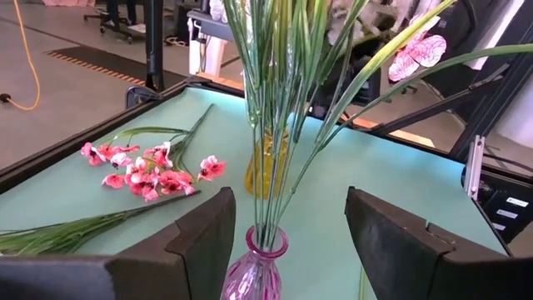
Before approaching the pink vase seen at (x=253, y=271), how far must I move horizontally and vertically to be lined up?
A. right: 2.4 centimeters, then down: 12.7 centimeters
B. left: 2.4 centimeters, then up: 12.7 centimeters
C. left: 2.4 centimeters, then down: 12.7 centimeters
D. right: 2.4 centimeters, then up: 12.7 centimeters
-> C
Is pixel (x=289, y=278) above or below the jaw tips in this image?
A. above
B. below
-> B
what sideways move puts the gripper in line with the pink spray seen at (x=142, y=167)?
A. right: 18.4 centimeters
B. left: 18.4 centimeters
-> B
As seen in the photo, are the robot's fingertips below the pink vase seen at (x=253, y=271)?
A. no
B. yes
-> A
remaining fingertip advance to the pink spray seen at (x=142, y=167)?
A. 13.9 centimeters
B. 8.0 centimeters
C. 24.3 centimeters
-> C
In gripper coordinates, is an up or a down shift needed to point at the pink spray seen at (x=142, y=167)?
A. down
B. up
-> A
